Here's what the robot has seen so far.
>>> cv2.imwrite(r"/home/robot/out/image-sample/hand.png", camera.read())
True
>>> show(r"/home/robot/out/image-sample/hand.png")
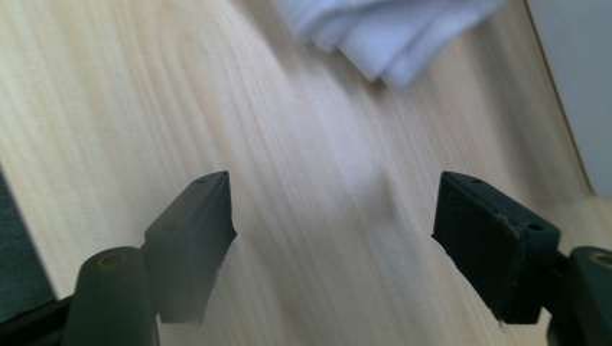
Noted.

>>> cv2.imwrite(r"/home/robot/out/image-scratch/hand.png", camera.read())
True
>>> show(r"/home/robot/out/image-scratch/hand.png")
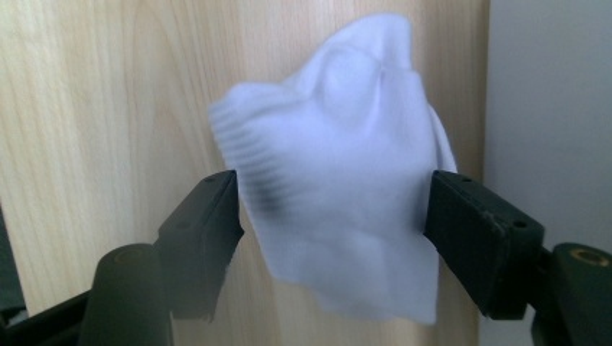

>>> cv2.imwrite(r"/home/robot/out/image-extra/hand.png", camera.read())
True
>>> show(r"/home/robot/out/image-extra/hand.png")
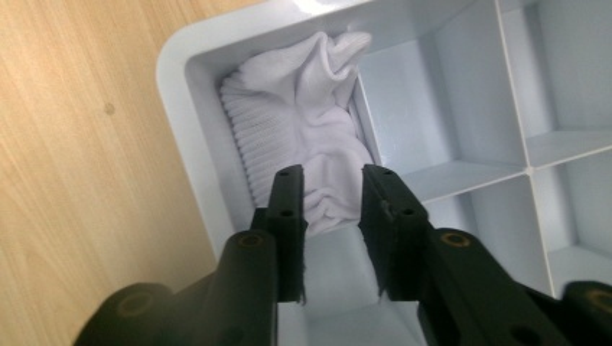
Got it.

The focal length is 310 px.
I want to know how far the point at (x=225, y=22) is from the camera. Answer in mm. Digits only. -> 96
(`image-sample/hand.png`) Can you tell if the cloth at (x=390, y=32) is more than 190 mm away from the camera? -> no
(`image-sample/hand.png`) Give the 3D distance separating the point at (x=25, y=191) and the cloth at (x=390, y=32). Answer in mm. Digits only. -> 134
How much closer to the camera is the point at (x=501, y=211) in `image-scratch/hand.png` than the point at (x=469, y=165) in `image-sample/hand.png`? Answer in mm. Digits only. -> 58
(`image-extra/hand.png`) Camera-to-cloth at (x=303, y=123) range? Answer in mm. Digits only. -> 145
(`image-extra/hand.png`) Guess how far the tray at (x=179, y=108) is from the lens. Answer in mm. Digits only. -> 97
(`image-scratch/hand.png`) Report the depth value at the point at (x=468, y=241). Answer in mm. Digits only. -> 78
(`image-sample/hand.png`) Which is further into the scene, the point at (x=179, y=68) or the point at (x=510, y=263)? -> point at (x=179, y=68)
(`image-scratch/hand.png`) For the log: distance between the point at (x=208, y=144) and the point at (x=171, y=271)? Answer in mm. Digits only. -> 81
